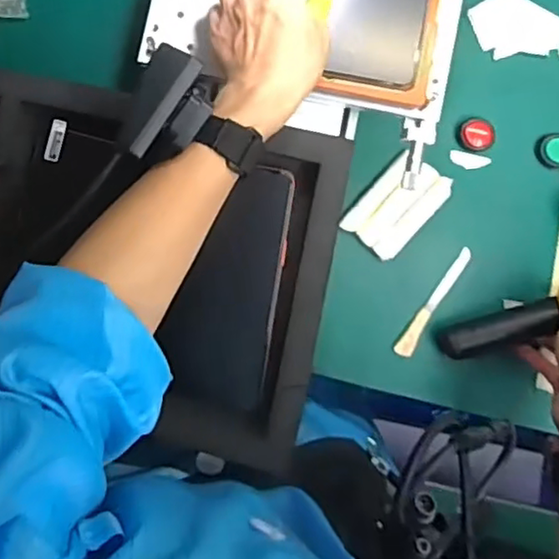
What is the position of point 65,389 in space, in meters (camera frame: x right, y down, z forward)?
(-0.091, 0.045, 0.264)

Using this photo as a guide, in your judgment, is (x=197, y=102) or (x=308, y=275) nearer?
(x=197, y=102)

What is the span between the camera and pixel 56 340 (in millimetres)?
274

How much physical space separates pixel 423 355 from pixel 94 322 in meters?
0.399

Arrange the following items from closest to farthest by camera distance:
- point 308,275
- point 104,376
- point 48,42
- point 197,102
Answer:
1. point 104,376
2. point 197,102
3. point 308,275
4. point 48,42

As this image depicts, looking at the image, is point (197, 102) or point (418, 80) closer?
point (197, 102)

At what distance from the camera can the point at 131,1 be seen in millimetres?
547

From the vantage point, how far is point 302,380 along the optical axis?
424 mm

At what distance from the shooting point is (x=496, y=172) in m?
0.601

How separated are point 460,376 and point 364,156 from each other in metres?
0.216

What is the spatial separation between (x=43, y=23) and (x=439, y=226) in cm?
43.1

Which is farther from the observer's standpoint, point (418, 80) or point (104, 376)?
point (418, 80)

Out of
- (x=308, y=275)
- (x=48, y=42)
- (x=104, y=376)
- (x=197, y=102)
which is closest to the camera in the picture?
(x=104, y=376)

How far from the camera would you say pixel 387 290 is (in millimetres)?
606

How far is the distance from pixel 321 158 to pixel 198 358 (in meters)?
0.181

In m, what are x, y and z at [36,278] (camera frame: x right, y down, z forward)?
(-0.119, 0.000, 0.292)

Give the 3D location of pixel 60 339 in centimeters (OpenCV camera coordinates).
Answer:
(-9.9, 2.6, 27.5)

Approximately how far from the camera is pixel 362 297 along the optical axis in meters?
0.602

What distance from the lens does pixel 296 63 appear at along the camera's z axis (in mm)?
373

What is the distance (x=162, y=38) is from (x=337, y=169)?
181mm

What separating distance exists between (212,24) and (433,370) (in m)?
0.376

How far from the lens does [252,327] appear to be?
491mm

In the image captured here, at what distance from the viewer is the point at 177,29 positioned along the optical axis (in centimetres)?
45.9
